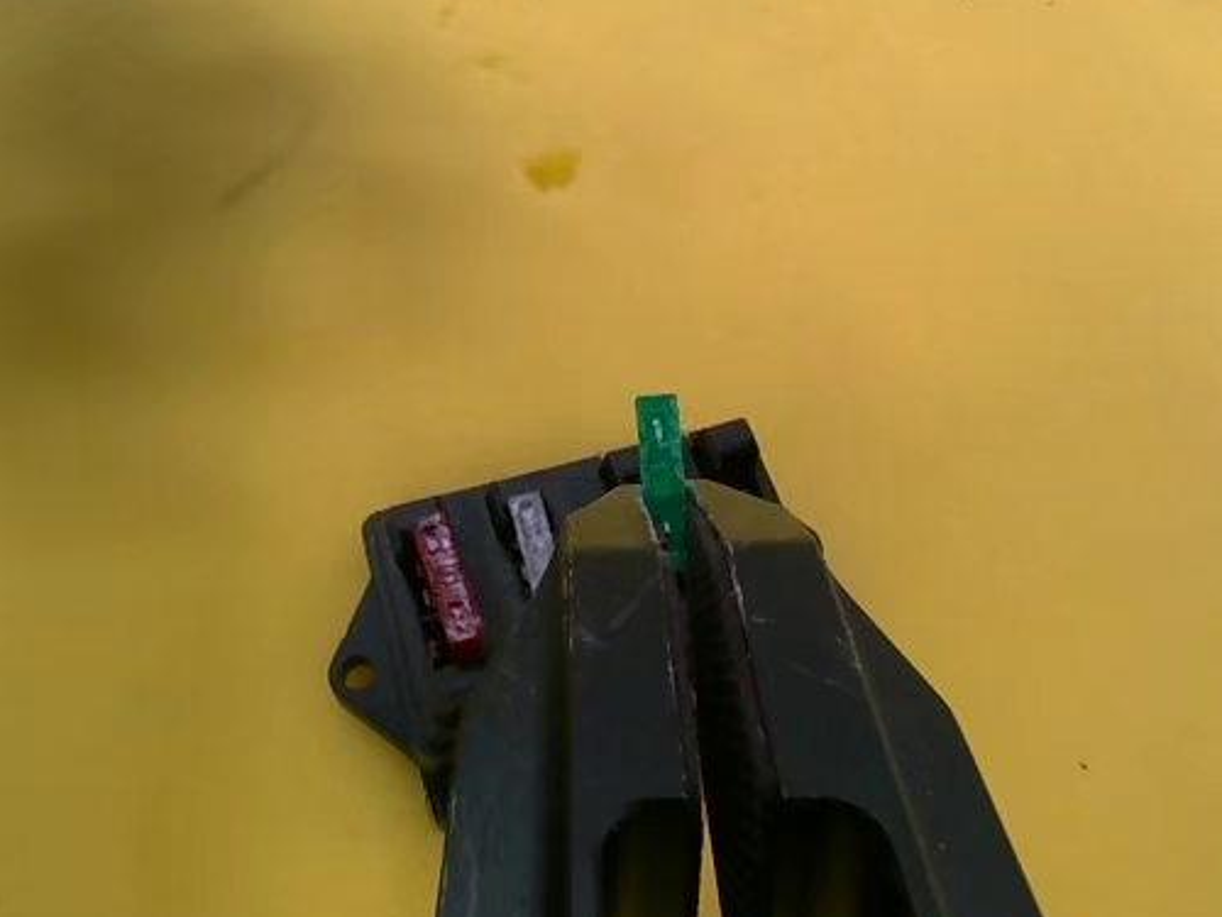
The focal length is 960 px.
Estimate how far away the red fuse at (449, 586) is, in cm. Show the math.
Real span: about 2.3 cm
Edge pixels: (429, 516), (472, 664)
Span in the image = sqrt((472 - 429)^2 + (664 - 516)^2) = 154 px
Depth = focal length * real span / span in the image = 960 * 2.3 / 154 = 14.3 cm
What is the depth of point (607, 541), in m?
0.079
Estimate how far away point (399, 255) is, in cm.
18.7
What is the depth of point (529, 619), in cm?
7.4
